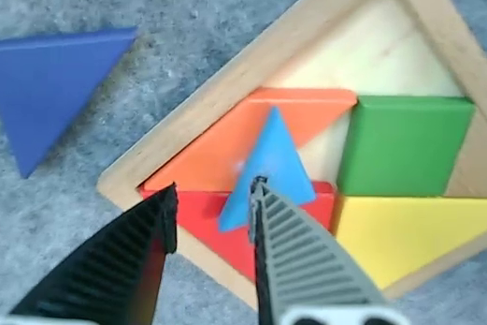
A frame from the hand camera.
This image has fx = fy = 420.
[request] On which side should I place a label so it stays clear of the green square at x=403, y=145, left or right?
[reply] left
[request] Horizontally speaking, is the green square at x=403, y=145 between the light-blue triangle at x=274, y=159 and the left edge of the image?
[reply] no
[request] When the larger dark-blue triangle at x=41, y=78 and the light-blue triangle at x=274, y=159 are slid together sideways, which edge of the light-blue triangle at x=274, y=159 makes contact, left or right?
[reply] left
